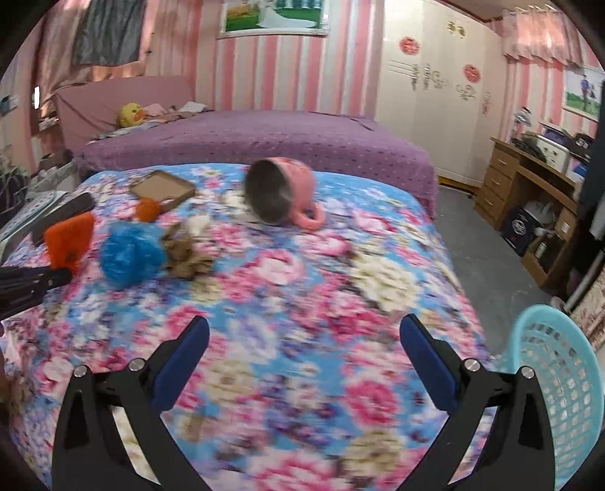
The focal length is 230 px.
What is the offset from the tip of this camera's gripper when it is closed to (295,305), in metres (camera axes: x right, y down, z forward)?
(-0.007, 0.009, 0.051)

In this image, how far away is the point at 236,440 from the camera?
9.3 centimetres

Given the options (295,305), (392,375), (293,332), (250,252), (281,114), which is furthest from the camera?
(281,114)

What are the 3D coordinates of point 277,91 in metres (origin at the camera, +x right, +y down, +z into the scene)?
(-0.300, -1.853, 2.291)

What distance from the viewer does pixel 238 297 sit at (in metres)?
0.179

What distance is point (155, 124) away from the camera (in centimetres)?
139.0

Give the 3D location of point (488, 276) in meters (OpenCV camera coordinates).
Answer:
(1.034, 0.158, 0.992)

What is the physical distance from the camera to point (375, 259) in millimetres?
219

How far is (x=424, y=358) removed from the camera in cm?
7.7

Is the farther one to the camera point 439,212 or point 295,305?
point 439,212

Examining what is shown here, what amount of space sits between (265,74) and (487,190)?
2.664 metres

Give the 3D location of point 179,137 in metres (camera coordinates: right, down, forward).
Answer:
(-0.572, -0.512, 0.879)

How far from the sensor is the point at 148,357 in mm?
124

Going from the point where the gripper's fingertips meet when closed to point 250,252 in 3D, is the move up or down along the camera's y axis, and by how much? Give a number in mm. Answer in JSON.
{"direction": "up", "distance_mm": 33}

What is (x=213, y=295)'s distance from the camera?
178mm

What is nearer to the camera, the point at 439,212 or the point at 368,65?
the point at 439,212

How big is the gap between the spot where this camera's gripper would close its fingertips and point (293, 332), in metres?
0.040

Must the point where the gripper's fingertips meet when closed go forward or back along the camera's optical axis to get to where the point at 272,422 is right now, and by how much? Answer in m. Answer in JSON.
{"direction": "back", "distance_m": 0.025}

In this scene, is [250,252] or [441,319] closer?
[441,319]

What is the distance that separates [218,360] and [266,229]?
0.516ft

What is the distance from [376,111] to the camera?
1847 mm

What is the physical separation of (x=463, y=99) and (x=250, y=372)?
9.038 ft

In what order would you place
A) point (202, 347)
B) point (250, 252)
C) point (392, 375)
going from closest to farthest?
1. point (202, 347)
2. point (392, 375)
3. point (250, 252)

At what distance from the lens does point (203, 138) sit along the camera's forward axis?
865 mm

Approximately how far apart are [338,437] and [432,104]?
2554mm

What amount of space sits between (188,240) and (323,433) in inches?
7.25

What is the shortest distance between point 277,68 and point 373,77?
1.099m
